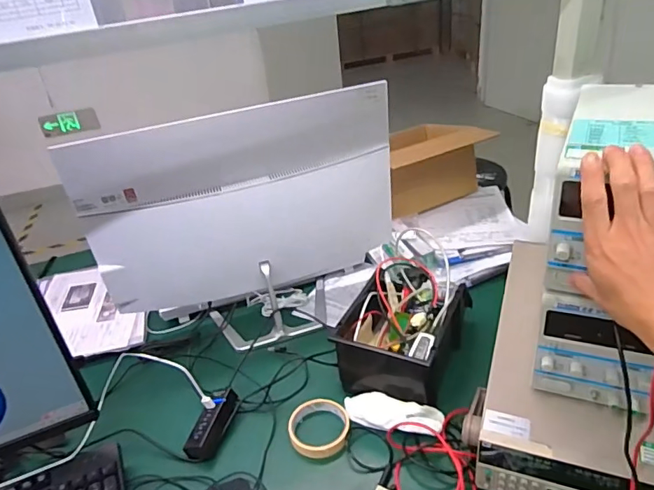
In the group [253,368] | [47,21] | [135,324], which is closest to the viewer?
[47,21]

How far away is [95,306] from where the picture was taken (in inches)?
41.18

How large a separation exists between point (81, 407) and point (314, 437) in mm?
328

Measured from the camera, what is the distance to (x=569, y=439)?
54.9cm

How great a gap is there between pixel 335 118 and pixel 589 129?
16.76 inches

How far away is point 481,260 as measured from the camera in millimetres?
1018

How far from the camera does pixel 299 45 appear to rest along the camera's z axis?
275.4cm

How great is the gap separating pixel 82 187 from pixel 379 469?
1.996 feet

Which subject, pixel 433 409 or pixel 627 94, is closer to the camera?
pixel 627 94

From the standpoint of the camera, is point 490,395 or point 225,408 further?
point 225,408

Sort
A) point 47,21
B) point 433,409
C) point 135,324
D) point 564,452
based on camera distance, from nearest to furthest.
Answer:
point 47,21, point 564,452, point 433,409, point 135,324

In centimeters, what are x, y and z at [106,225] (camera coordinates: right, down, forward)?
(-36.1, -3.2, 79.8)

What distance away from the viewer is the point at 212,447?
71.6 cm

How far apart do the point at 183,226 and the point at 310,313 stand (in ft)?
0.978

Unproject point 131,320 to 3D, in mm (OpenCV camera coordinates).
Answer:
(-406, 158, 1010)

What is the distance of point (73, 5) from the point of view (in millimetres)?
476

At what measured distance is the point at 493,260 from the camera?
1016 mm

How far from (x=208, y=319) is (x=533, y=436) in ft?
2.062

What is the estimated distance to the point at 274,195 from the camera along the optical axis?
888mm

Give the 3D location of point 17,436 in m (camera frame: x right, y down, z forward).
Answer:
(-0.395, 0.244, 0.621)

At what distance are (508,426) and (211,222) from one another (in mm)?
581

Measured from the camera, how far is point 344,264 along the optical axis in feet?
3.575

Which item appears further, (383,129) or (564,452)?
(383,129)
